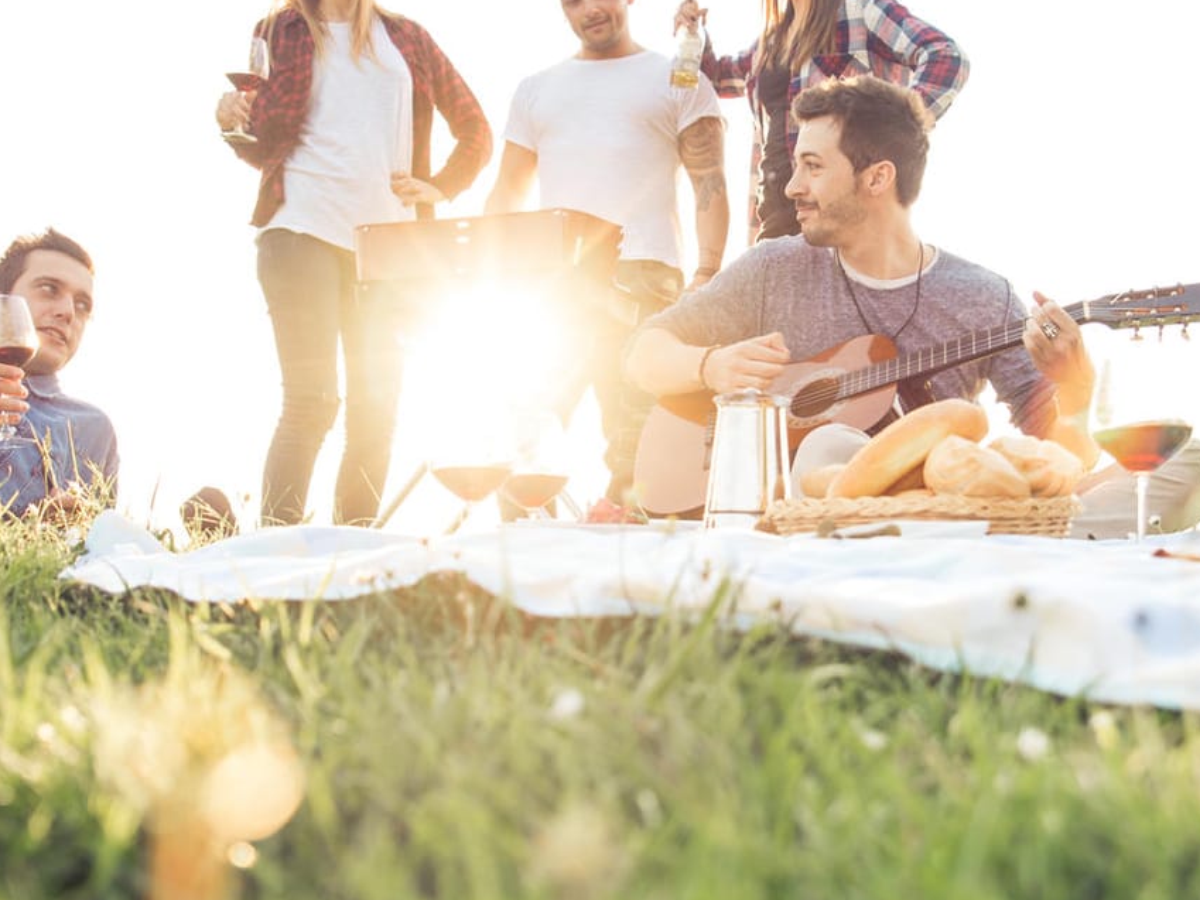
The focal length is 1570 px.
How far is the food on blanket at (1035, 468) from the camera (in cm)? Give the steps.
Opposite edges: (1012, 432), (1070, 494)
Actual span ≈ 17.8 cm
Apparent span = √((1070 - 1012)² + (494 - 432)²) = 85 px
Depth = focal length · actual span / apparent span = 1570 · 17.8 / 85 = 328.8 cm
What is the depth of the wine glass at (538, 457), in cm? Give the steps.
Opposite edges: (547, 410), (528, 517)
Actual span ≈ 23.9 cm
Apparent span = √((547 - 528)² + (517 - 410)²) = 109 px
Depth = focal length · actual span / apparent span = 1570 · 23.9 / 109 = 344.2 cm
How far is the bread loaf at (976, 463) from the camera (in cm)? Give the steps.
Opposite edges: (922, 473), (1028, 484)
Actual span ≈ 21.7 cm
Apparent span = √((1028 - 922)² + (484 - 473)²) = 107 px
Depth = focal length · actual span / apparent span = 1570 · 21.7 / 107 = 318.4 cm
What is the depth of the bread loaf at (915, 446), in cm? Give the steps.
Opposite edges: (830, 496), (985, 410)
Actual span ≈ 38.3 cm
Apparent span = √((985 - 830)² + (496 - 410)²) = 177 px
Depth = focal length · actual span / apparent span = 1570 · 38.3 / 177 = 339.7 cm
